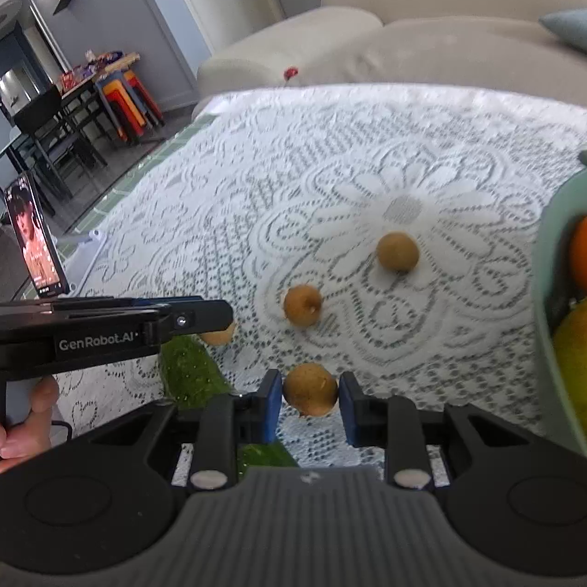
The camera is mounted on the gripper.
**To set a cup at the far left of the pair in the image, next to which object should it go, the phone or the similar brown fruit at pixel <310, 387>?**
the phone

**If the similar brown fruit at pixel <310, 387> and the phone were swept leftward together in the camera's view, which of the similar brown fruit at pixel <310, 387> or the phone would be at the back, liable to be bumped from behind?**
the similar brown fruit

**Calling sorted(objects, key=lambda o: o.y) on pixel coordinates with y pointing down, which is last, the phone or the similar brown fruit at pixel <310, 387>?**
the similar brown fruit

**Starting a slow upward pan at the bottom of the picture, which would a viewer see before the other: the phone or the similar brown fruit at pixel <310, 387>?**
the similar brown fruit

